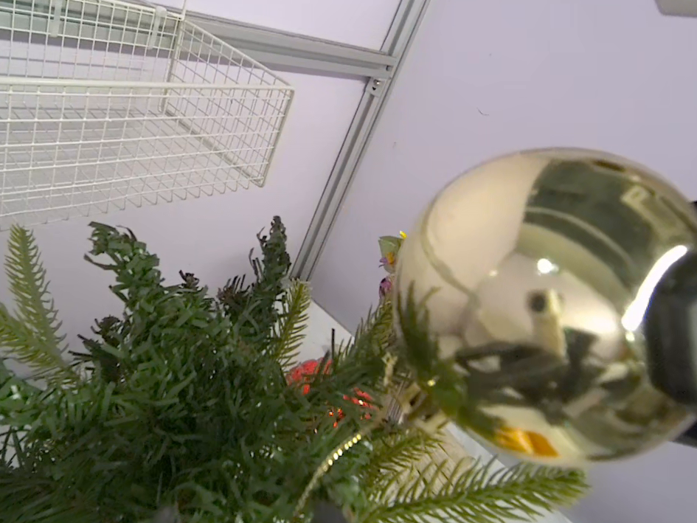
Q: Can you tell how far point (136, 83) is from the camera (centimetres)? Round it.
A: 42 cm
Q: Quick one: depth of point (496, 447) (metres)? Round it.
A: 0.11 m
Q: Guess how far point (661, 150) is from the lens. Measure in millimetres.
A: 668 mm
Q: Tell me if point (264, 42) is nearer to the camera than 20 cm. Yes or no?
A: no
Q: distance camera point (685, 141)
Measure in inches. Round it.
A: 26 in
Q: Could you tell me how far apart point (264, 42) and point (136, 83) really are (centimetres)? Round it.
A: 16 cm
